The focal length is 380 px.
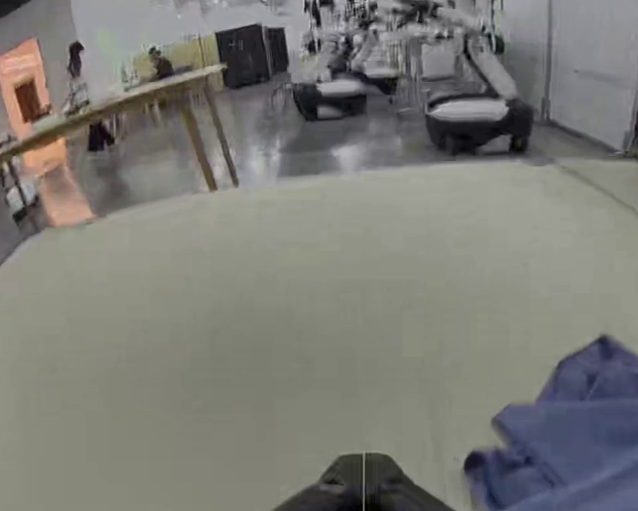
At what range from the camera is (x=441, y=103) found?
2.341m

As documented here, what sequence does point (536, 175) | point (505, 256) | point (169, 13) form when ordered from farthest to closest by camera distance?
point (169, 13) > point (536, 175) > point (505, 256)

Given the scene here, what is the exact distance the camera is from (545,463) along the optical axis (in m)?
0.260

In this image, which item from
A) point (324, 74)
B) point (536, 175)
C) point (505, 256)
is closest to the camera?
point (505, 256)

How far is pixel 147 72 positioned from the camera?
611.8 centimetres

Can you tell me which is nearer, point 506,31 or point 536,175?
point 536,175

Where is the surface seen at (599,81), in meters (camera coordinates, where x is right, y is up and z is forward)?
(2.019, 1.374, 2.088)

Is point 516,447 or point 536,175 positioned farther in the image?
point 536,175

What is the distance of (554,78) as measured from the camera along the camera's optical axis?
2.577m

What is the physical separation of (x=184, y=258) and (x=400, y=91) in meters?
4.426

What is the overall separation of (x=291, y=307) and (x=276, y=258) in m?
0.141

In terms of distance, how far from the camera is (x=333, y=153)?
2.699 m

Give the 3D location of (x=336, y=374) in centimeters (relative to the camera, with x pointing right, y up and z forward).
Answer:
(1.8, -13.1, 40.0)

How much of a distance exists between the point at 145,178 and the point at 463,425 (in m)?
3.393

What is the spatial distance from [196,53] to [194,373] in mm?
7845

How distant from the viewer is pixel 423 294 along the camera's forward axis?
498mm

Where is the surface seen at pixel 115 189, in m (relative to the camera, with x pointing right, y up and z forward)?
(-1.843, 0.626, 3.086)

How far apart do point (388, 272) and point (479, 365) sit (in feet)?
0.700

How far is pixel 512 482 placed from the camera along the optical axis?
254mm

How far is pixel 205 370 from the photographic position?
0.436 metres

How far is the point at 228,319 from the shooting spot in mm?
514

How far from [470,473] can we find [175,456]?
11.43 inches

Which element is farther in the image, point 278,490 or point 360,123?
point 360,123
